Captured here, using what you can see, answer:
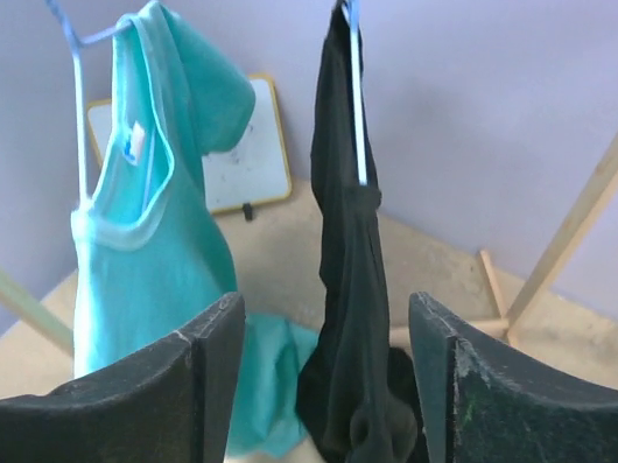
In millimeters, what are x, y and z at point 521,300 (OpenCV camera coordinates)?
(280, 90, 584)

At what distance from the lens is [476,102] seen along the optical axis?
57.3 centimetres

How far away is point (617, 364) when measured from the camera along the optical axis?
2.019ft

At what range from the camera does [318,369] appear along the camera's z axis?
57.5 cm

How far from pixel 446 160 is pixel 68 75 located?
0.562m

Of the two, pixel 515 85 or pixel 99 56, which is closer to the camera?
pixel 515 85

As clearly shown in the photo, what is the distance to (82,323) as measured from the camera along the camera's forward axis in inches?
8.92

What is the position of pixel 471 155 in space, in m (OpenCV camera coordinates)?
(0.226, -0.105, 0.629)

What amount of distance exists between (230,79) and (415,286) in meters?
0.410

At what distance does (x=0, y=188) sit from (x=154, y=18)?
1.336ft

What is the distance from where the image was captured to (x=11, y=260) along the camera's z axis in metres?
0.716

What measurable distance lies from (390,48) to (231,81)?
0.212 metres

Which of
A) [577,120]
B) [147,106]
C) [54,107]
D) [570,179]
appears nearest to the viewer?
[147,106]

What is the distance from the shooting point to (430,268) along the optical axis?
73.8cm

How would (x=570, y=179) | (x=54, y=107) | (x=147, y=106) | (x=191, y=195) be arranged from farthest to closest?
(x=54, y=107) > (x=570, y=179) > (x=191, y=195) > (x=147, y=106)

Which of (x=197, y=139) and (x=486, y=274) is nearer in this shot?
(x=197, y=139)

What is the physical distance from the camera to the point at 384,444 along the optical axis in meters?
0.222

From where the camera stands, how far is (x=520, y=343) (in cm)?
64.7

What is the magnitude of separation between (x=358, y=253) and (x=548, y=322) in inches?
21.76

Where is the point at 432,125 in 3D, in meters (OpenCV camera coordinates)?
(0.172, -0.148, 0.637)

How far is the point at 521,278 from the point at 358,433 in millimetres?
573

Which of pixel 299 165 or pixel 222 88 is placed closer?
pixel 222 88

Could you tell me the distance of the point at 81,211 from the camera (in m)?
0.243
